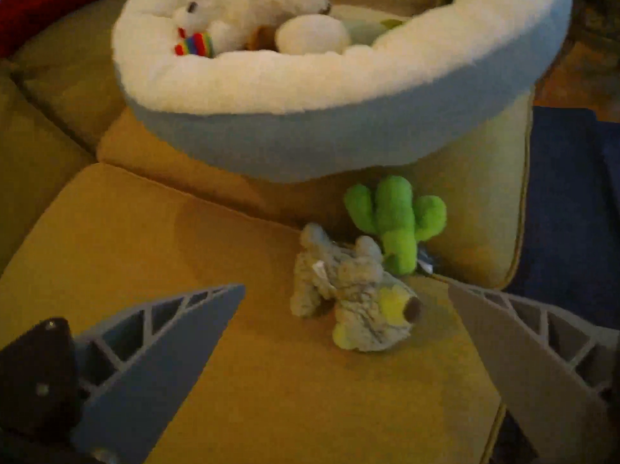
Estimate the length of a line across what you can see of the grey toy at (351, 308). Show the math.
True size ≈ 8.9 cm
Endpoints: (342, 348), (368, 236)
Apparent size = √((368 - 342)² + (348 - 236)²) = 115 px
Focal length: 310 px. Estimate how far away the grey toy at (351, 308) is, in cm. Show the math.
Depth = focal length · true size / apparent size = 310 · 8.9 / 115 = 24.0 cm
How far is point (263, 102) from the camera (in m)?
0.194
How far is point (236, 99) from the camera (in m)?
0.198
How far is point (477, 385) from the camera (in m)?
0.222
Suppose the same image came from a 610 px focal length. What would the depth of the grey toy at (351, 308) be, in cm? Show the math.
Depth = focal length · true size / apparent size = 610 · 8.9 / 115 = 47.2 cm
